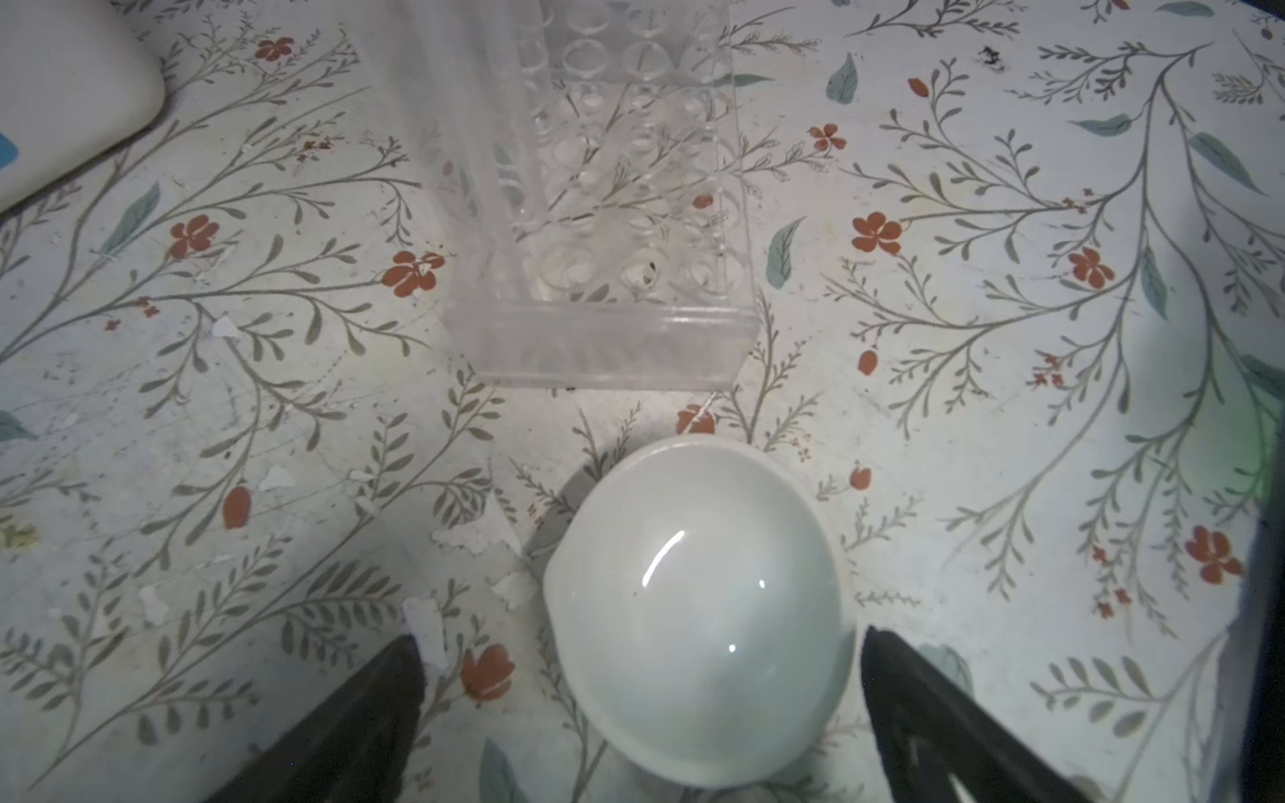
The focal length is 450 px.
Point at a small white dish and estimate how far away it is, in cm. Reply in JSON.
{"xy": [693, 578], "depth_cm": 11.8}
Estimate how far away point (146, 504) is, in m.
0.120
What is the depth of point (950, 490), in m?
0.132
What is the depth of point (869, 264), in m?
0.159
